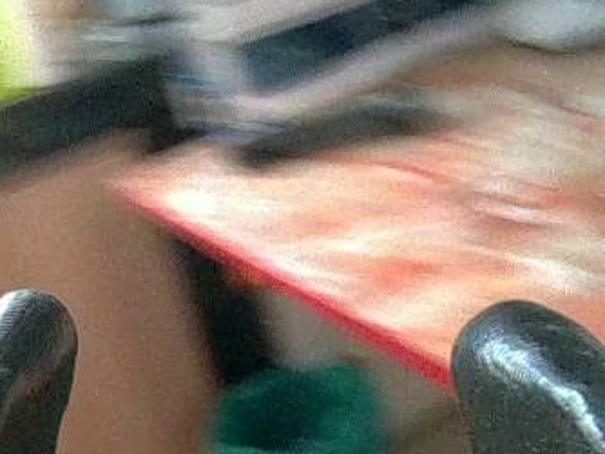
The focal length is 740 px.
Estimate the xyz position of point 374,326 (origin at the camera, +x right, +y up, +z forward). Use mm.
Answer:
(42, -59, 443)

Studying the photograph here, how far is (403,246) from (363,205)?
0.333 feet

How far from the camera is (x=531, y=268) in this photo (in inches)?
18.00

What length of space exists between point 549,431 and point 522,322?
0.074 feet

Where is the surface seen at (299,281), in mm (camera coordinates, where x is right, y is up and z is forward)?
(-2, -38, 519)

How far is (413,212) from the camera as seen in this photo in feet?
1.903

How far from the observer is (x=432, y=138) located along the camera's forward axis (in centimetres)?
74.5

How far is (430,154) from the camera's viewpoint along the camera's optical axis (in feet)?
2.298

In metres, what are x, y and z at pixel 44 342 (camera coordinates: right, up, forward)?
(-0.033, -0.015, 0.091)

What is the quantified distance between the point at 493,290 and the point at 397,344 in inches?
2.56

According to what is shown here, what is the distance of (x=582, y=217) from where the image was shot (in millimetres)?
508

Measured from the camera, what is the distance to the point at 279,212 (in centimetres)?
64.8

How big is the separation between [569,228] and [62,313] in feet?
1.456

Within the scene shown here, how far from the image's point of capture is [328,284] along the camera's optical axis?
1.631ft

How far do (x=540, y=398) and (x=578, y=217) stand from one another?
0.454m

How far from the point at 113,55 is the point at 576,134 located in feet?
2.460

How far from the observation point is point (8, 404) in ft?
0.235

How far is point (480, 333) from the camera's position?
0.105 m
